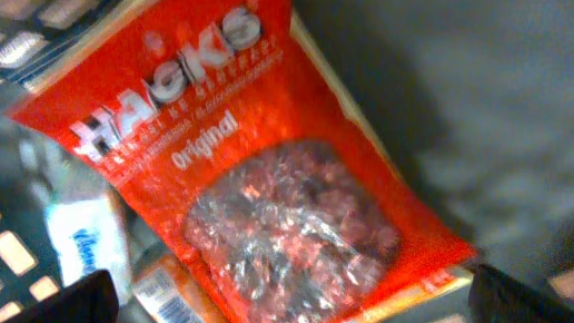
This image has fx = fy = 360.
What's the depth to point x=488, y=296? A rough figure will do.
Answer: Around 9 cm.
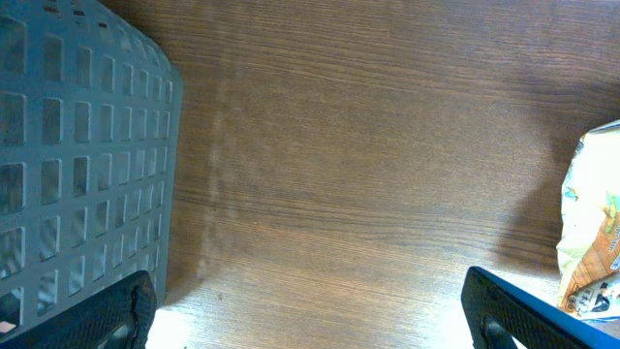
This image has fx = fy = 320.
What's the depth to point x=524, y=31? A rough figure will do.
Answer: Around 32 cm.
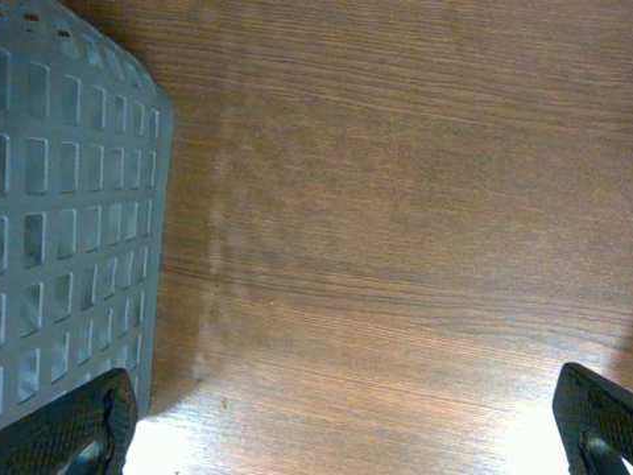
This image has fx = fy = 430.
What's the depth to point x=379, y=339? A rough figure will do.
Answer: Around 37 cm.
